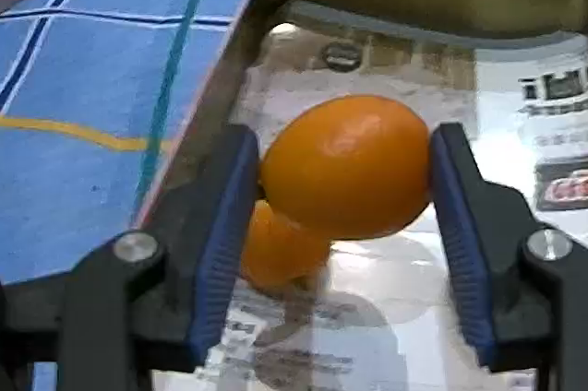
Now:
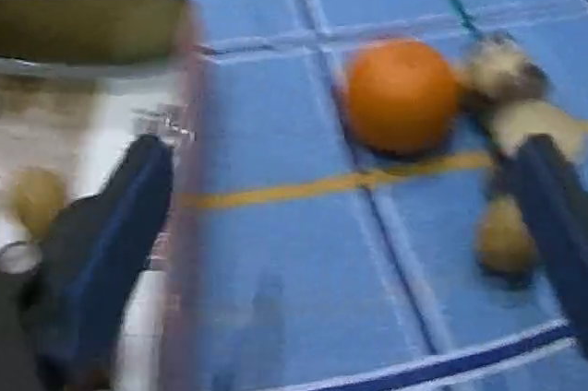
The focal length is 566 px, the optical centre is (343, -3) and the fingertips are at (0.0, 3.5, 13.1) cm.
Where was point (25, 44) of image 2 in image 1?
[392, 3]
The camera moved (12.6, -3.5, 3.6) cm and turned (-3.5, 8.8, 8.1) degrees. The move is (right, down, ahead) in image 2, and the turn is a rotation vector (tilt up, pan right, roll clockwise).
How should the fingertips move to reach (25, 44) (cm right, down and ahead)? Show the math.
Same point in image 1: (392, 3)
Lens distortion: too large to triangulate
Estimated depth ≈ 22.9 cm
Right of the camera ≈ -14.5 cm
Down from the camera ≈ 2.2 cm
Offset = (right, down, depth) − fingertips = (-14.5, 2.2, 22.9) − (0.0, 3.5, 13.1) = (-14.5, -1.3, 9.8) cm
Would the fingertips close on that exact spot? no
